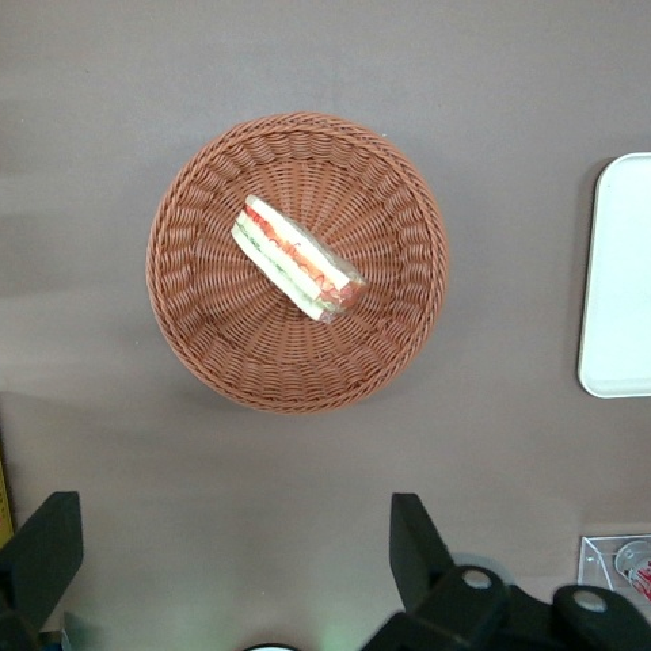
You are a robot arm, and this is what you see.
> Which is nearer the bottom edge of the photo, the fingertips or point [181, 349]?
The fingertips
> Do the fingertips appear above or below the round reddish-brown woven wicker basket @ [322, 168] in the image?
Below
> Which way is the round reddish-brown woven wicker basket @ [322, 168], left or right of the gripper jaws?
Right
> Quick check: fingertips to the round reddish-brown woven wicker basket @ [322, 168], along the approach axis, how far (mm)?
Approx. 396 mm
